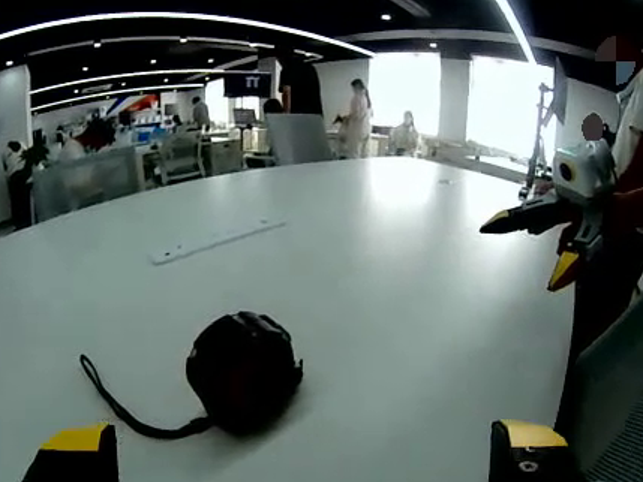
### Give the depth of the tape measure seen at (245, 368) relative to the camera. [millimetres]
approx. 204 millimetres

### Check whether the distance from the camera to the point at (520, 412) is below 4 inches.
no

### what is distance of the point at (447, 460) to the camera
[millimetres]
approx. 191 millimetres

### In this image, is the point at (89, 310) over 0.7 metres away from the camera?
no

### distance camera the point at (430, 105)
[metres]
approx. 5.208 metres

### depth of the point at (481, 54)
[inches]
approx. 167.1 inches

